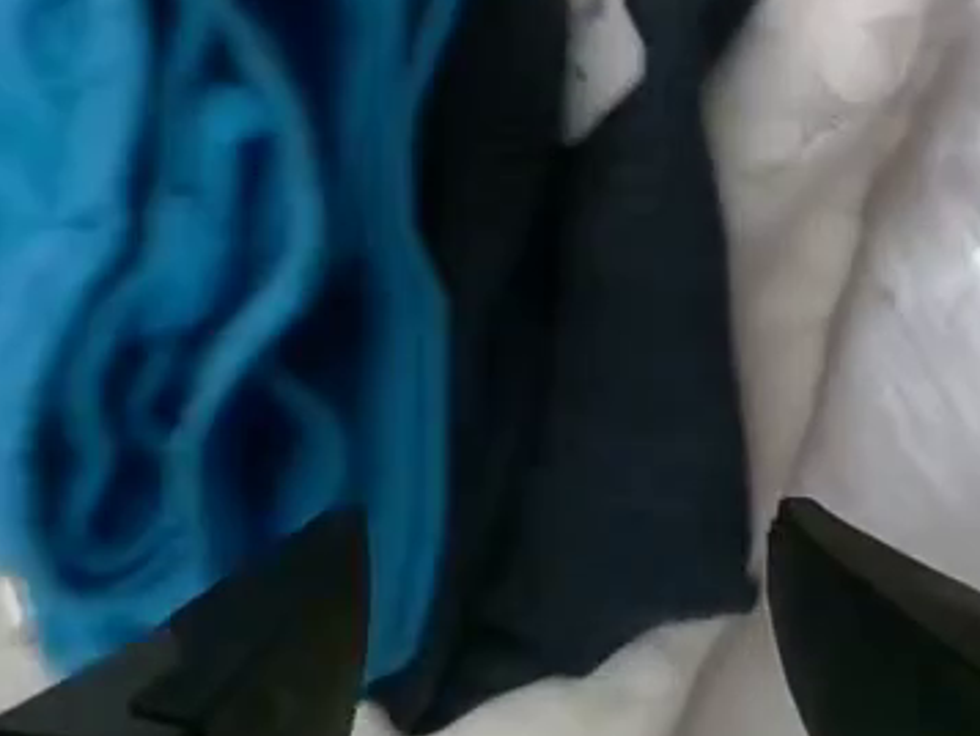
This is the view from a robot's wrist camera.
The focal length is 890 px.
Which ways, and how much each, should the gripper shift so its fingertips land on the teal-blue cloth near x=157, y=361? 6.4 cm left, 0.9 cm up and 4.5 cm forward, gripper frame.
